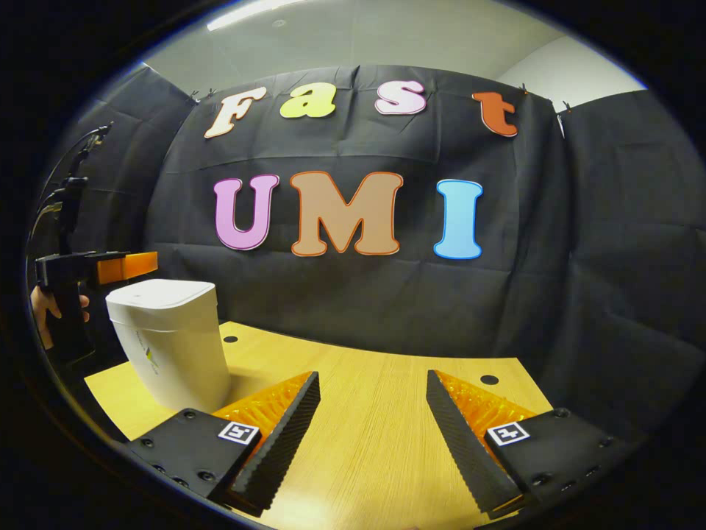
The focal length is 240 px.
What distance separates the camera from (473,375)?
47.6cm

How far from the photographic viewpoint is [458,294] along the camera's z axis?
0.648m

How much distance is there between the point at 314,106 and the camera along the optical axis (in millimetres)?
720

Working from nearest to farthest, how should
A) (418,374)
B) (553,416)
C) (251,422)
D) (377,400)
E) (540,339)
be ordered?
1. (553,416)
2. (251,422)
3. (377,400)
4. (418,374)
5. (540,339)

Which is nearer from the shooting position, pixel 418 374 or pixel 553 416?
pixel 553 416

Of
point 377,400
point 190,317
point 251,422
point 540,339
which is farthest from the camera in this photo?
point 540,339

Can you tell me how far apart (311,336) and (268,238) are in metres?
0.374

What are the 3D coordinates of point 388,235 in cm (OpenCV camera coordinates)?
(9.8, -9.3, 66.4)

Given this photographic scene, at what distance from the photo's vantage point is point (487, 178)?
2.040 feet

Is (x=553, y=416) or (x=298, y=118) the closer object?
(x=553, y=416)

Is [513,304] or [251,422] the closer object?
[251,422]

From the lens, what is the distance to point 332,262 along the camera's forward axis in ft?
2.292

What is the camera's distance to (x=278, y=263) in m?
0.727

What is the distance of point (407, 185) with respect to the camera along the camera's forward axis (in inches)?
25.64

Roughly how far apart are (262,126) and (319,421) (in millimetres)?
1032

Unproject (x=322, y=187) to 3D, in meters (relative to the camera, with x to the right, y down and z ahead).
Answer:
(-0.091, -0.259, 0.678)

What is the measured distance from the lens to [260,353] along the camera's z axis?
57.6 cm

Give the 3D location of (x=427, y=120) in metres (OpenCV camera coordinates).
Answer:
(0.230, -0.553, 0.647)

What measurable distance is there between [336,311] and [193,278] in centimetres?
59.5

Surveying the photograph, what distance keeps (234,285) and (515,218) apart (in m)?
0.942

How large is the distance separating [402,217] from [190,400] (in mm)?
689

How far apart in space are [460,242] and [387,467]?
0.632 meters

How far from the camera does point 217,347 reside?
0.373 meters
